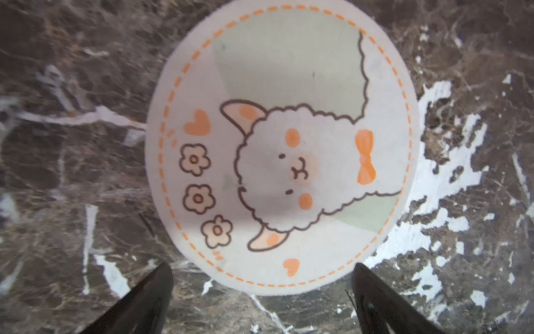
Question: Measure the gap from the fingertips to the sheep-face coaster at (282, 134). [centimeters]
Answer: 7.2 cm

